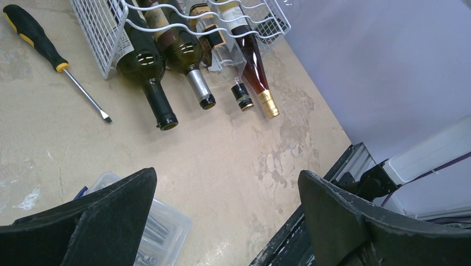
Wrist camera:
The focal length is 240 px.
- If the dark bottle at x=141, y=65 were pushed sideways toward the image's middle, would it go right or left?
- right
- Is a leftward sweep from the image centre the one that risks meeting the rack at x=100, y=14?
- yes
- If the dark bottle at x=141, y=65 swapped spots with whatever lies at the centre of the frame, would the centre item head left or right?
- left
